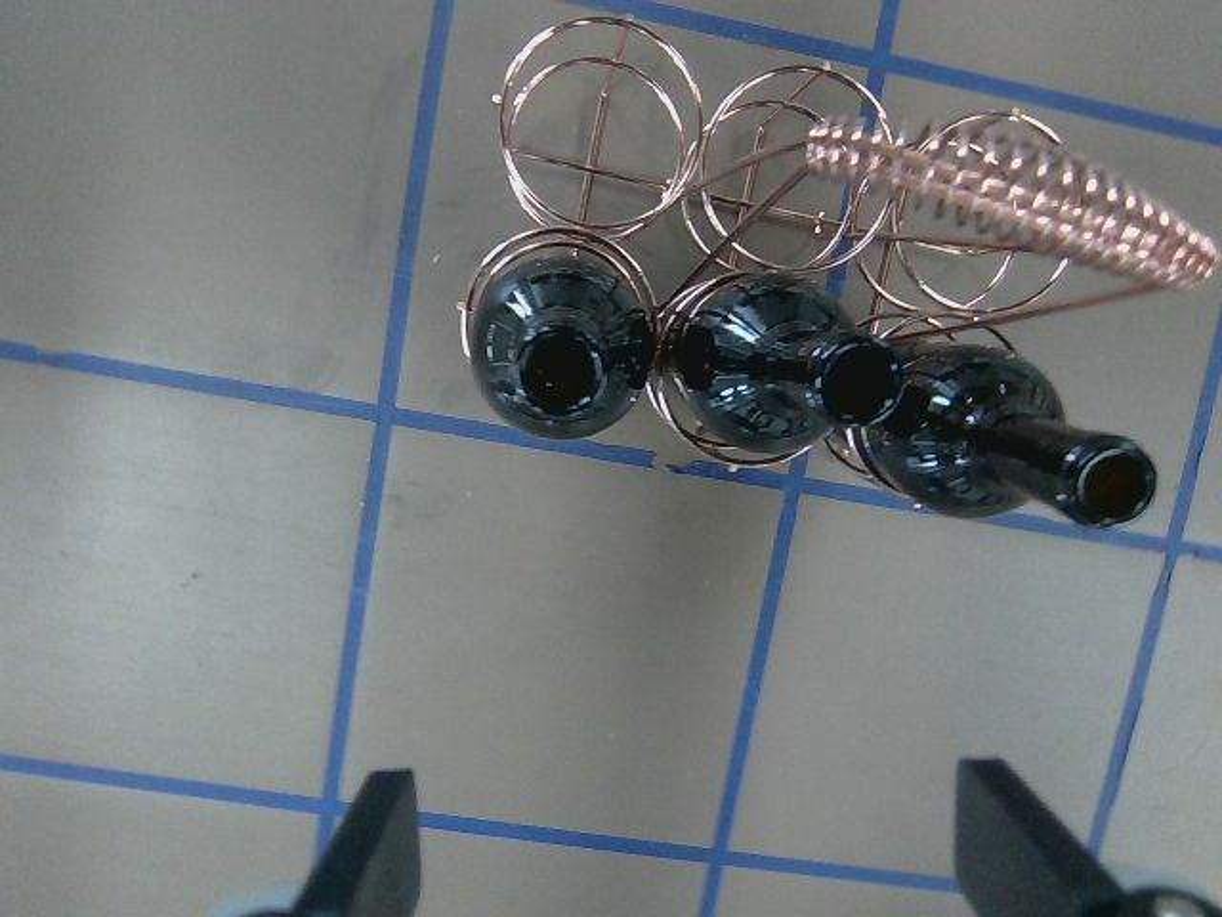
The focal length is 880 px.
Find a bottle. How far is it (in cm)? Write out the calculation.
Pixel: (974, 440)
Opposite edges: (974, 516), (1050, 383)
Span in pixels = sqrt((1050 - 974)^2 + (516 - 383)^2) = 153 px
True span ≈ 5.8 cm
Distance = focal length * true span / span in pixels = 880 * 5.8 / 153 = 33.4 cm
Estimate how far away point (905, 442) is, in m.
0.355
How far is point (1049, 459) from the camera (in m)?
0.278
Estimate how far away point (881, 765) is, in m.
0.542
